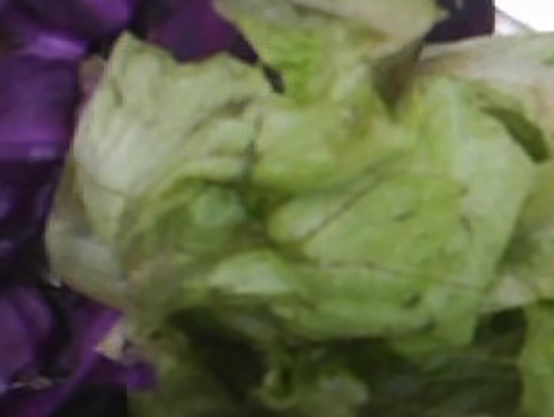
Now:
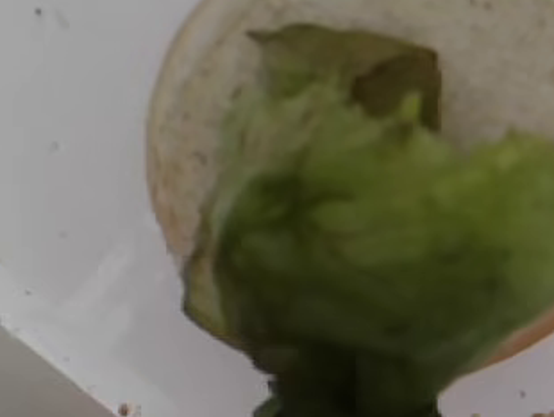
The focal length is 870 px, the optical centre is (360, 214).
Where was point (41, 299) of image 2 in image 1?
out of view
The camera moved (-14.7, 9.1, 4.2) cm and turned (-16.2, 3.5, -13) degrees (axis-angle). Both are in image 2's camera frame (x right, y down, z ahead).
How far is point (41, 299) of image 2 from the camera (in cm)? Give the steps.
Same point in image 1: out of view, so can't triangulate
Depth ≈ 19.6 cm
